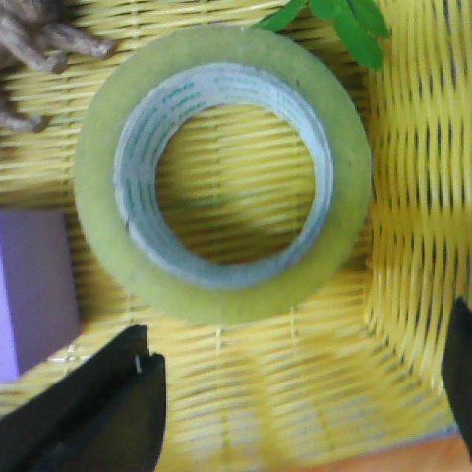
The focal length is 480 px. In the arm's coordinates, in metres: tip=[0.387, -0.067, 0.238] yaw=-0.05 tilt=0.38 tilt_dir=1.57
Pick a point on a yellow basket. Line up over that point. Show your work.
Yellow basket: at (334, 379)
Spot straight below the gripper: (305, 312)
Gap right in the image: about 0.012 m
Gap up in the image: about -0.034 m
Image right, in the arm's axes = (cos(yaw), sin(yaw)) = (cos(-0.05), sin(-0.05)) = (0.999, -0.050)
Image up, in the arm's axes = (-sin(yaw), cos(yaw)) = (0.050, 0.999)
Move = gap right * image right + gap up * image up = 0.012 * (0.999, -0.050) + (-0.034) * (0.050, 0.999) = (0.010, -0.035) m
Goal = tip + move = (0.387, -0.067) + (0.010, -0.035) = (0.397, -0.102) m
Length of the move = sqrt(0.010^2 + (-0.035)^2) = 0.036 m
Already lined up (within 0.02 m)? 0.036 >= 0.02, so no
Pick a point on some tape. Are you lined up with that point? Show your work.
Tape: at (197, 69)
Spot straight below the gripper: (305, 312)
Gap right in the image: about -0.038 m
Gap up in the image: about 0.092 m
Image right, in the arm's axes = (cos(yaw), sin(yaw)) = (cos(-0.05), sin(-0.05)) = (0.999, -0.050)
Image up, in the arm's axes = (-sin(yaw), cos(yaw)) = (0.050, 0.999)
Move = gap right * image right + gap up * image up = -0.038 * (0.999, -0.050) + 0.092 * (0.050, 0.999) = (-0.033, 0.094) m
Goal = tip + move = (0.387, -0.067) + (-0.033, 0.094) = (0.354, 0.027) m
Length of the move = sqrt((-0.033)^2 + 0.094^2) = 0.100 m
Lined up (within 0.02 m)? 0.100 >= 0.02, so no
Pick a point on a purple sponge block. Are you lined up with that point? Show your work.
Purple sponge block: at (29, 309)
Spot straight below the gripper: (305, 312)
Gap right in the image: about -0.105 m
Gap up in the image: about 0.004 m
Image right, in the arm's axes = (cos(yaw), sin(yaw)) = (cos(-0.05), sin(-0.05)) = (0.999, -0.050)
Image up, in the arm's axes = (-sin(yaw), cos(yaw)) = (0.050, 0.999)
Move = gap right * image right + gap up * image up = -0.105 * (0.999, -0.050) + 0.004 * (0.050, 0.999) = (-0.105, 0.009) m
Goal = tip + move = (0.387, -0.067) + (-0.105, 0.009) = (0.282, -0.058) m
Length of the move = sqrt((-0.105)^2 + 0.009^2) = 0.105 m
Lined up (within 0.02 m)? 0.105 >= 0.02, so no
